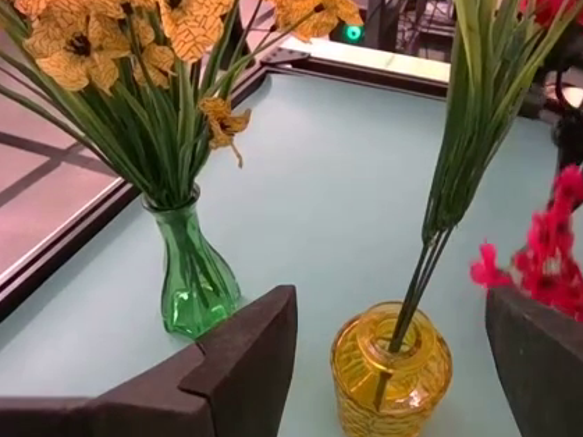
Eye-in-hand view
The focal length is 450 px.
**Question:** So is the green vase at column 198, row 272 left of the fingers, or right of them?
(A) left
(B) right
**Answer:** (A) left

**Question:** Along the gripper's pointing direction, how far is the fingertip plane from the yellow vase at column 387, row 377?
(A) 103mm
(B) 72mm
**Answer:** (A) 103mm

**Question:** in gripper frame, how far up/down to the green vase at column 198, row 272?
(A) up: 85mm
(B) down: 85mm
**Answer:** (B) down: 85mm

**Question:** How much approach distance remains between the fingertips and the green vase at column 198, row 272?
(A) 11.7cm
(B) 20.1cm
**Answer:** (B) 20.1cm

